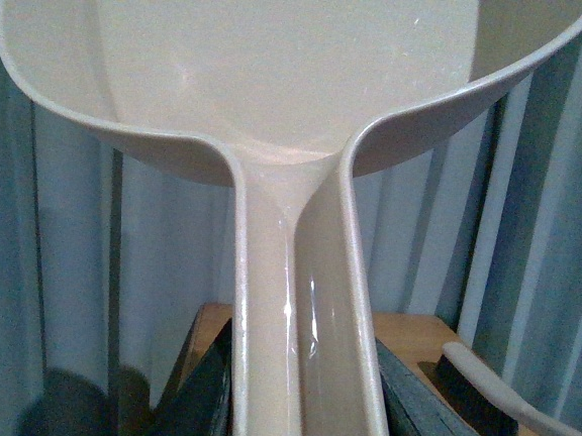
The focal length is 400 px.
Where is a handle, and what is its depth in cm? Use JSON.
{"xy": [309, 408], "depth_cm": 8.8}
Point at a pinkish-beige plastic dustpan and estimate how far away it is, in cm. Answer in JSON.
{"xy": [275, 100], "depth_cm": 18.1}
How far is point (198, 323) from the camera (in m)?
0.703
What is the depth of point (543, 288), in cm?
73.2
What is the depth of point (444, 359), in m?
0.595
